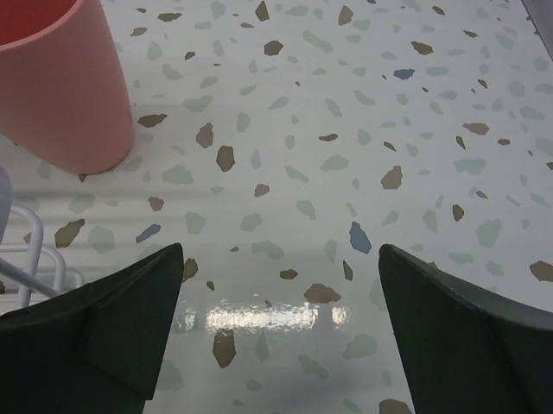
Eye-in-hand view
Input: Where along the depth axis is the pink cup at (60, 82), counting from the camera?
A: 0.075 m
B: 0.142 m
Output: B
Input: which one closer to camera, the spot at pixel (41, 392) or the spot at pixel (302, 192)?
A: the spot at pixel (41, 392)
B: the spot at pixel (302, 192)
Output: A
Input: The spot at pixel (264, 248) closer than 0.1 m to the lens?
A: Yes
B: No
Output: B
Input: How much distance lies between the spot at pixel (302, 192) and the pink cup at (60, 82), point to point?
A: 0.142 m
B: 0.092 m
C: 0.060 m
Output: A
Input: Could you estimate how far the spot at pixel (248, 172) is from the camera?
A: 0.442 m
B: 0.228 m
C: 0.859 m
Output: B
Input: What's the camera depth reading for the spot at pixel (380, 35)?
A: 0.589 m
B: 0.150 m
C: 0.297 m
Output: C
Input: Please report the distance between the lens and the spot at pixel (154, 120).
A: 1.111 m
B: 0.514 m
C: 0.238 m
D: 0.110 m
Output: C
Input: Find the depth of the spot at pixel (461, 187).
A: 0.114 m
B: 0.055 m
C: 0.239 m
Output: C
